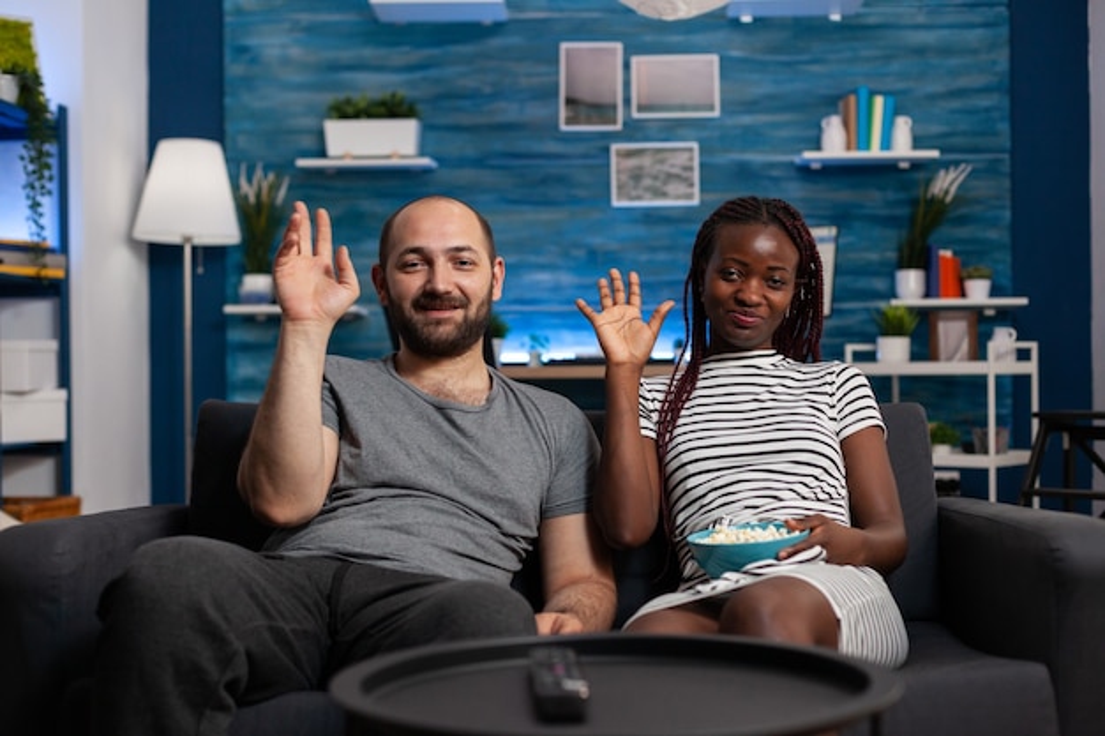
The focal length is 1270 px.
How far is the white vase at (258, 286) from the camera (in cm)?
508.6
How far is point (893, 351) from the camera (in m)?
4.80
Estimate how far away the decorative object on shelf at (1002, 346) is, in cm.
474.8
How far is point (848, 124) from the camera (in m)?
5.00
